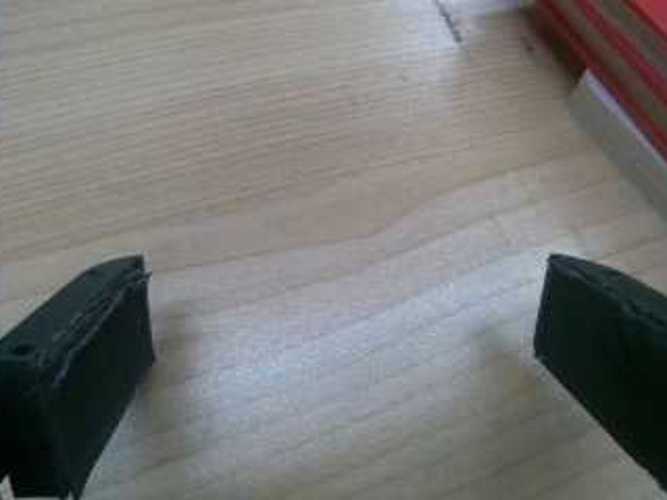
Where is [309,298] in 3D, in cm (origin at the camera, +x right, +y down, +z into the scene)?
(-0.6, 1.2, 11.2)

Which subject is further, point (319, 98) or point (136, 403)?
point (319, 98)

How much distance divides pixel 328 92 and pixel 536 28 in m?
0.077

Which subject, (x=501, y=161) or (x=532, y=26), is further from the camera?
(x=532, y=26)

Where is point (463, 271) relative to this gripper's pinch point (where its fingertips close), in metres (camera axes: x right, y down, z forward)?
(0.033, -0.002, 0.004)

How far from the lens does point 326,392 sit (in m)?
0.103

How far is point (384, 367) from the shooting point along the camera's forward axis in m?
0.106

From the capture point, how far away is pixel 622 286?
78 millimetres

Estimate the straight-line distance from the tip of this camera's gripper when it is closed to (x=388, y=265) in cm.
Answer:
1.5

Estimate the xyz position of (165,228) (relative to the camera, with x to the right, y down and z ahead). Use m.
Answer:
(-0.045, -0.006, 0.117)

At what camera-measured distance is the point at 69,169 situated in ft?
0.402

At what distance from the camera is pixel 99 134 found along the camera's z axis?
128 millimetres

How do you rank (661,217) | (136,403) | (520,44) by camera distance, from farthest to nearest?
(520,44) → (661,217) → (136,403)

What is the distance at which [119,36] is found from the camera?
5.74 inches

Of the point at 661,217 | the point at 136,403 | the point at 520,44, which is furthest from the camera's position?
the point at 520,44

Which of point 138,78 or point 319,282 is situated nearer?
point 319,282

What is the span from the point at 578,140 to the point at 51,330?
0.467 feet

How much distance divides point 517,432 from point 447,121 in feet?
0.284

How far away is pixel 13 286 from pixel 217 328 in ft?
0.177

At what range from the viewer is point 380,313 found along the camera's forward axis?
11.1cm

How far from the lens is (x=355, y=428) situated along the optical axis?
0.100 metres

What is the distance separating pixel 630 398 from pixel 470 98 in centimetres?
9.8

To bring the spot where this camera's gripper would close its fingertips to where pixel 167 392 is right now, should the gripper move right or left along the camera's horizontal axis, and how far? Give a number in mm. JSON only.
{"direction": "left", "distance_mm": 37}

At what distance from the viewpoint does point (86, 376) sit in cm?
6.3

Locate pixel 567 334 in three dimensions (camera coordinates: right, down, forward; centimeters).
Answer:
(4.2, 1.5, 8.6)

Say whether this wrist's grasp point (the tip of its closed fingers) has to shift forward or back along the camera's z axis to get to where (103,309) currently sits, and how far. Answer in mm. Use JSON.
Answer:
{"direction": "back", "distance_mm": 46}

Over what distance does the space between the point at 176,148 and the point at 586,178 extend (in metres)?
0.117
